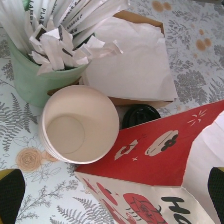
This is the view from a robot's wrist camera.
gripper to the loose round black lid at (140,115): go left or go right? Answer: right
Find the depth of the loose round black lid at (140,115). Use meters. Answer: about 0.395 meters
